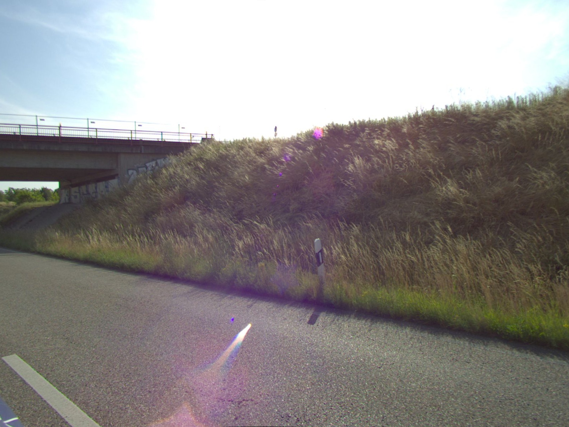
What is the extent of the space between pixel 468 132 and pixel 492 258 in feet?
20.3

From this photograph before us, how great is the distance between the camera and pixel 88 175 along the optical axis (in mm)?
31155

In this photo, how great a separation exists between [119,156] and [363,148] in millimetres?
20413

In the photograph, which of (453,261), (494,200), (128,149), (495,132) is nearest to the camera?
(453,261)

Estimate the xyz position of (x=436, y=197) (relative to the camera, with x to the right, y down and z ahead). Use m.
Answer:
(4.07, -0.41, 9.79)

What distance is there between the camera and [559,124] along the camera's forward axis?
1053 cm

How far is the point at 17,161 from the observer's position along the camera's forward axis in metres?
25.4

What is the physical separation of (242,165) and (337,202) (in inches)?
313

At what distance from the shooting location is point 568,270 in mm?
6711

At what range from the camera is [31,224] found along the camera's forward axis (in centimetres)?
2873

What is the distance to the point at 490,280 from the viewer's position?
6.29 meters

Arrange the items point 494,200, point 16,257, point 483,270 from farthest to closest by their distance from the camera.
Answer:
point 16,257 → point 494,200 → point 483,270

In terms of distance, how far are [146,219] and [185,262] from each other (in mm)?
9235

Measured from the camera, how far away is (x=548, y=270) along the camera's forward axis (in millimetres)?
6698

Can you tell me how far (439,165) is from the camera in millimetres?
11331

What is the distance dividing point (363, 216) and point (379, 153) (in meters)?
4.44

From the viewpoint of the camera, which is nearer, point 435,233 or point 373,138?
point 435,233

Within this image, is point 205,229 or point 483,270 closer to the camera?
point 483,270

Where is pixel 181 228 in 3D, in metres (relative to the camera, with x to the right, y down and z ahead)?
(-4.37, 0.60, 14.76)

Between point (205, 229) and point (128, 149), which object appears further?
point (128, 149)

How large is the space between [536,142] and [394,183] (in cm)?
388

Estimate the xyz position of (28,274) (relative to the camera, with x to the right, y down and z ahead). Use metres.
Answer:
(-7.11, 1.64, 9.47)

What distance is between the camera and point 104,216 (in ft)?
63.5
